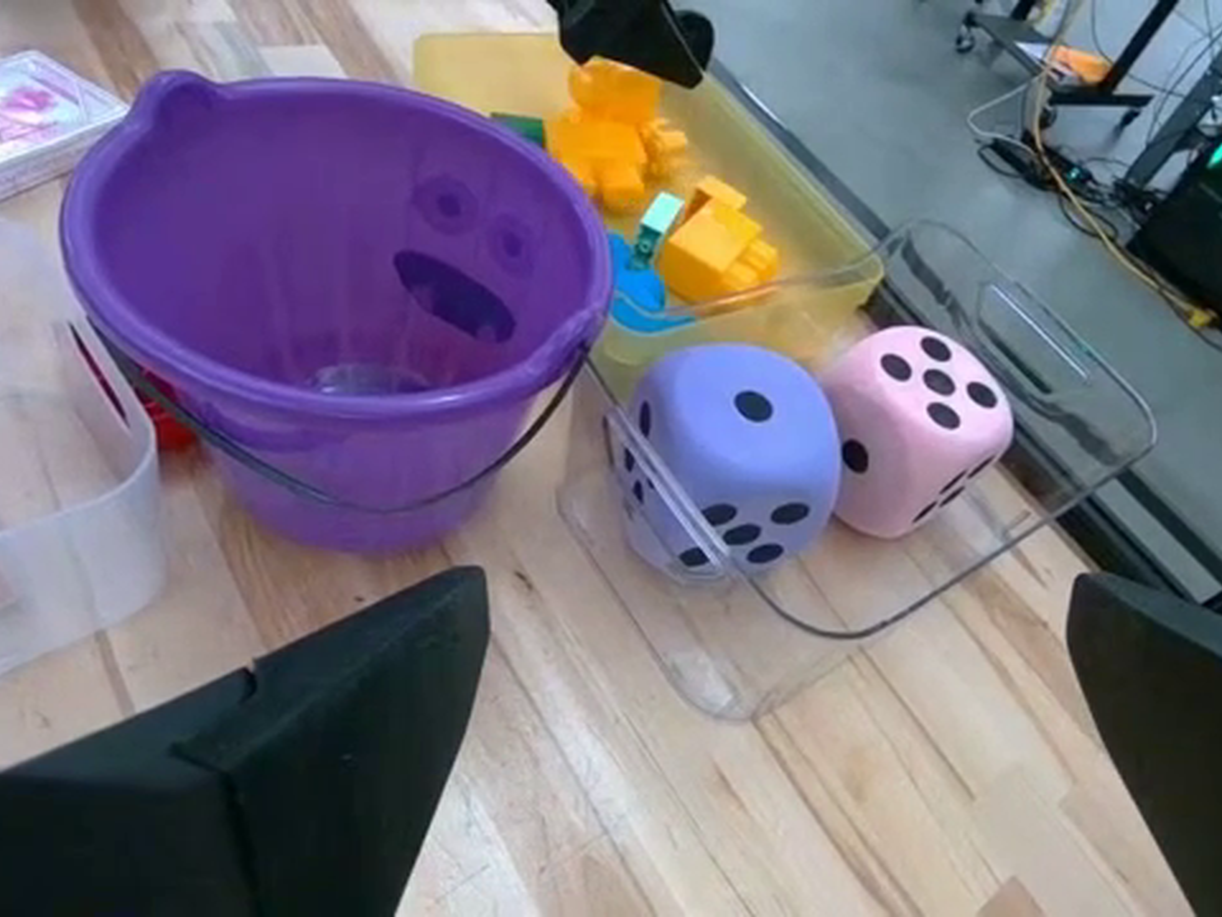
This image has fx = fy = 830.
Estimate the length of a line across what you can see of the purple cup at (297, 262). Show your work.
Physical span ≈ 16.0 cm
Endpoints: (112, 132), (521, 421)
Span in pixels = √((521 - 112)² + (421 - 132)²) = 501 px
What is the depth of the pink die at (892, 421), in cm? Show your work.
Physical span ≈ 8.6 cm
Endpoints: (835, 364), (961, 490)
Span in pixels = √((961 - 835)² + (490 - 364)²) = 178 px
Depth = focal length · physical span / span in pixels = 830 · 8.6 / 178 = 40.1 cm
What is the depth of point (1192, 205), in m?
2.504
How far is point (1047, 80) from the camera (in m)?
2.913
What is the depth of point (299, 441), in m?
0.244
